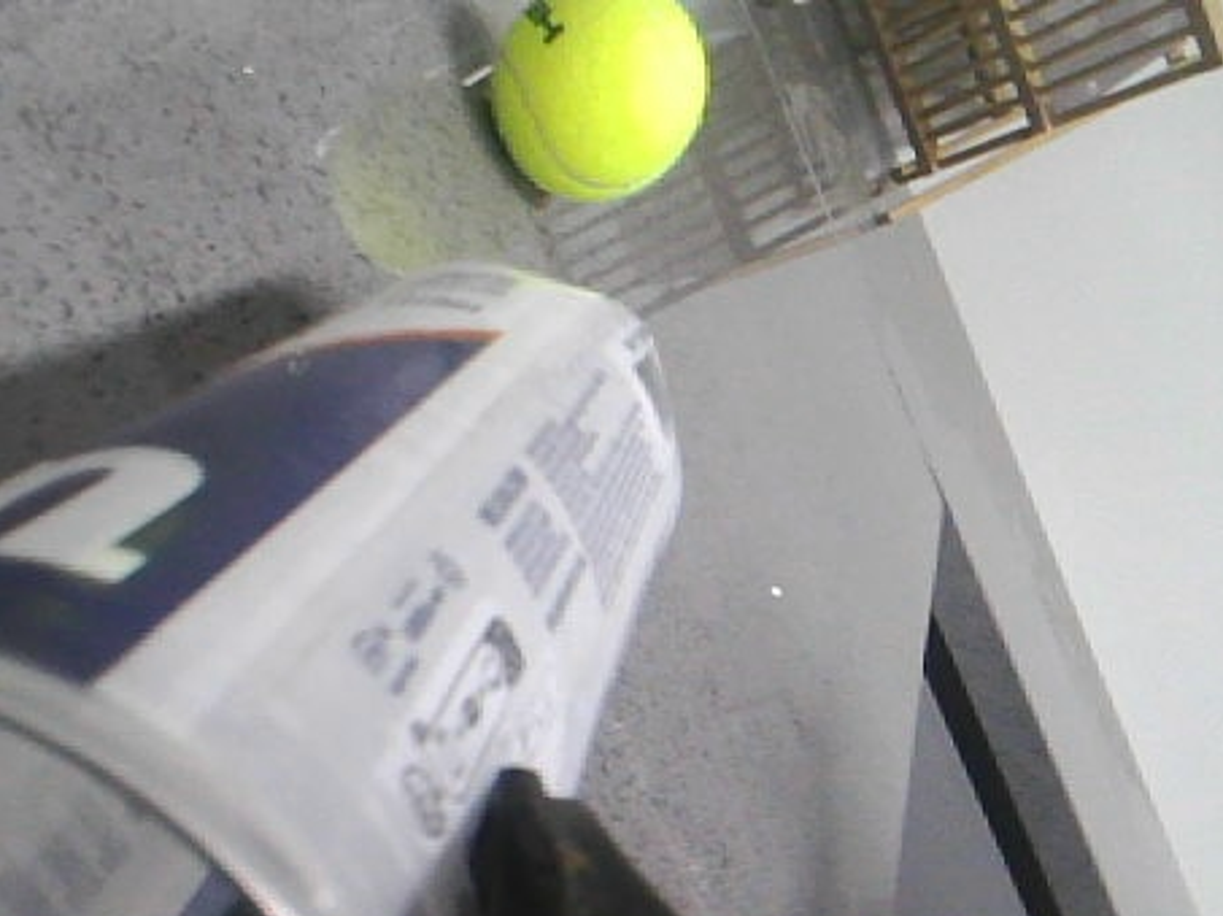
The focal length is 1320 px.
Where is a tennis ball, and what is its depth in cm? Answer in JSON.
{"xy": [598, 79], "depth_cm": 38.2}
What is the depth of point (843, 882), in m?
0.48
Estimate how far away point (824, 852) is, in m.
0.47
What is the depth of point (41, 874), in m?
0.14
